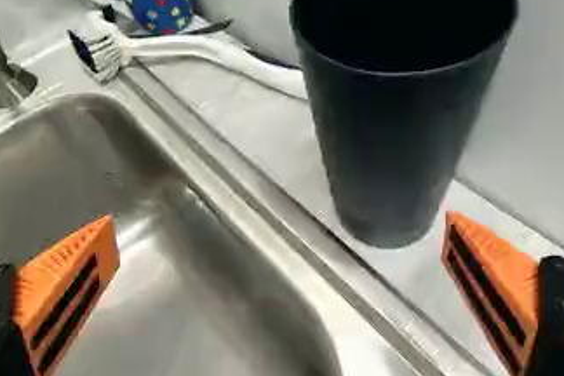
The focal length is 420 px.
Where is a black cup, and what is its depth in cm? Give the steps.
Pixel: (396, 124)
Opposite edges: (299, 51), (473, 121)
Apparent span = sqrt((473 - 299)^2 + (121 - 51)^2) = 188 px
Physical span ≈ 7.9 cm
Depth = focal length * physical span / apparent span = 420 * 7.9 / 188 = 17.6 cm
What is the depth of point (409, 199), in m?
0.22
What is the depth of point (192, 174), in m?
0.34
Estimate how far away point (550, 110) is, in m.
0.21
